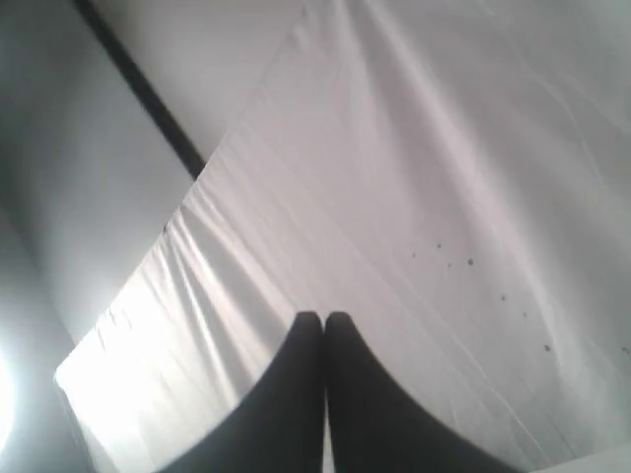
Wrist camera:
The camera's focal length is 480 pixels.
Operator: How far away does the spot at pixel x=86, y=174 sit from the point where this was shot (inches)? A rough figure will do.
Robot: About 56 in.
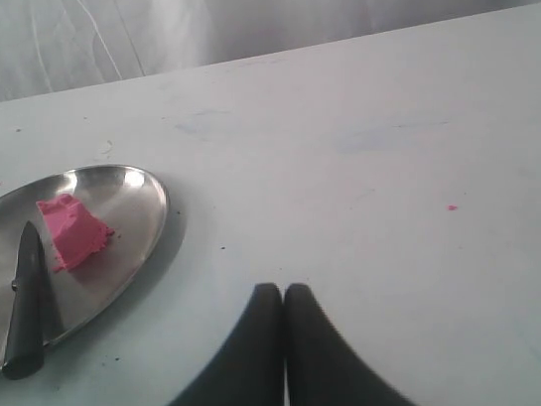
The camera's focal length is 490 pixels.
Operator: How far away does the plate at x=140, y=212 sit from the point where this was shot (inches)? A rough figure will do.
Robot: About 18 in.
